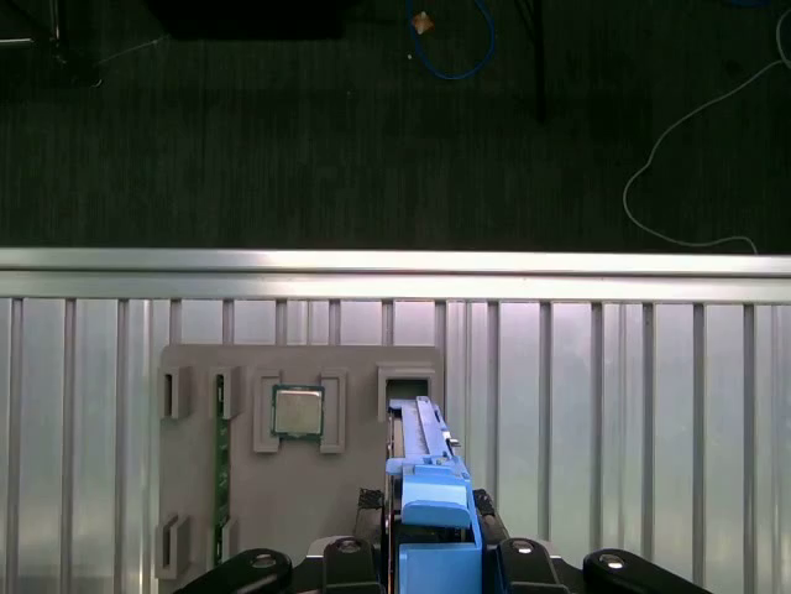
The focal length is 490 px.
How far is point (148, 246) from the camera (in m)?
1.17
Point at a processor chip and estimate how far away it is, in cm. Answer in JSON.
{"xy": [298, 405], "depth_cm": 34.4}
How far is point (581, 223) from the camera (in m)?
1.20
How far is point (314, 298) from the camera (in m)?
0.37
